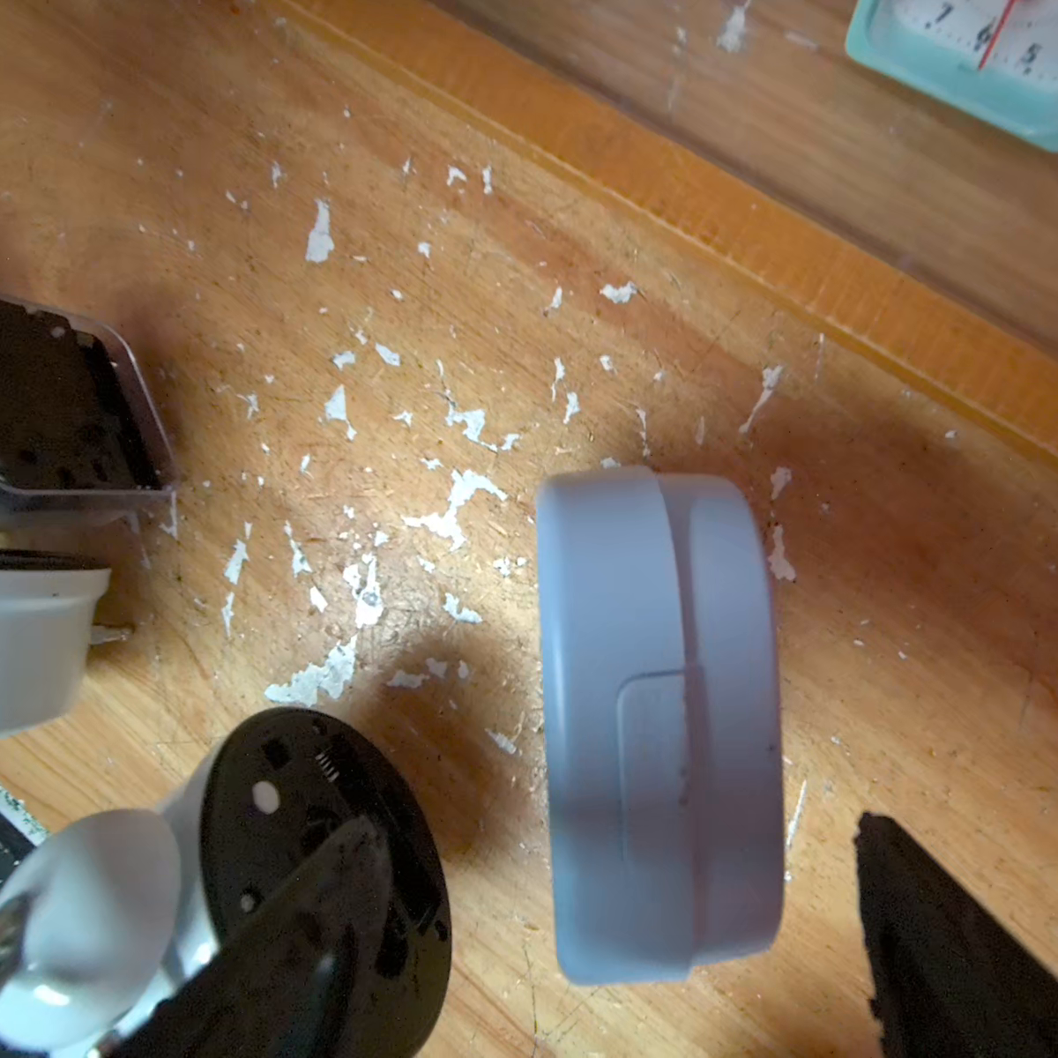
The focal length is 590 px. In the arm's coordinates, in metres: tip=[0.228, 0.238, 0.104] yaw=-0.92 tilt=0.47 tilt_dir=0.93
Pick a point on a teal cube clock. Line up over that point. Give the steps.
Teal cube clock: pixel (1031, 63)
Where the gripper would land: (620, 853)
Gap right in the image ≈ 0.084 m
Gap up in the image ≈ 0.146 m
Image right, in the arm's axes = (cos(yaw), sin(yaw)) = (cos(-0.92), sin(-0.92)) = (0.606, -0.796)
Image up, in the arm's axes = (-sin(yaw), cos(yaw)) = (0.796, 0.606)
Move = gap right × image right + gap up × image up = 0.084 × (0.606, -0.796) + 0.146 × (0.796, 0.606) = (0.167, 0.022) m
Target = tip + move = (0.228, 0.238) + (0.167, 0.022) = (0.395, 0.260) m
Distance to move = √(0.167² + 0.022²) = 0.168 m
Lined up before moving (within 0.02 m)? 0.168 ≥ 0.02, so no
